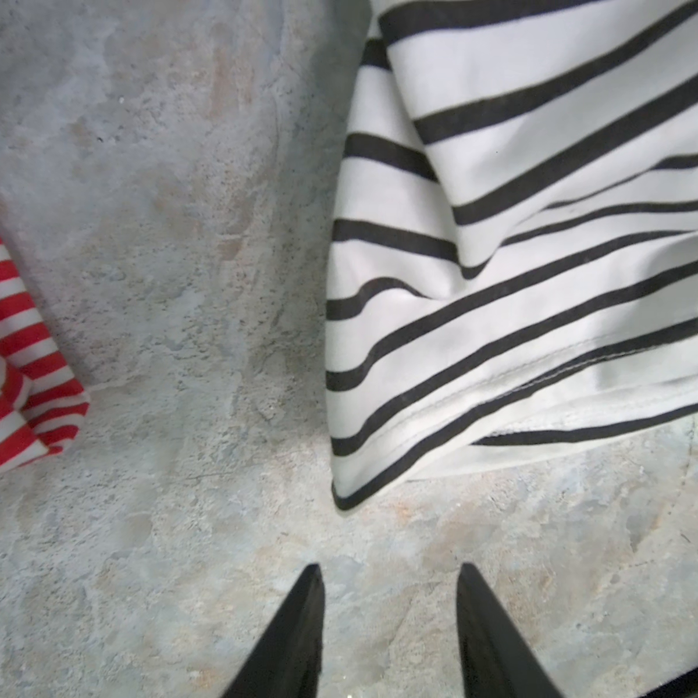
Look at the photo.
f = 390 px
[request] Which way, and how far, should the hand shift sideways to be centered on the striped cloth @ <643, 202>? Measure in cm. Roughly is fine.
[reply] right: 8 centimeters
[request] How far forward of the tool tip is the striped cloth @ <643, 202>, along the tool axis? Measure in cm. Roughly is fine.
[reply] approx. 6 centimeters
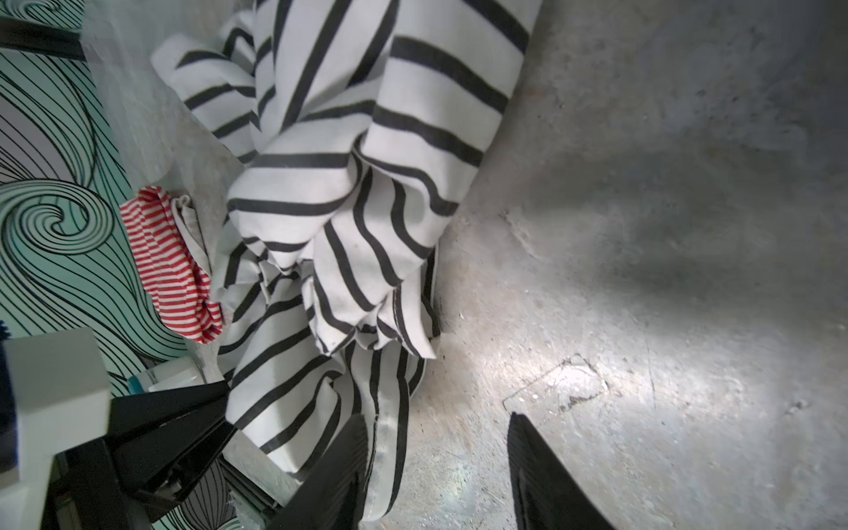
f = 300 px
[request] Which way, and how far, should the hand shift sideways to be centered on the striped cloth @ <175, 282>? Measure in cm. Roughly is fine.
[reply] left: 32 centimeters
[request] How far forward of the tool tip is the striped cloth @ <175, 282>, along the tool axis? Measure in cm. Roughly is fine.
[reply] approx. 27 centimeters
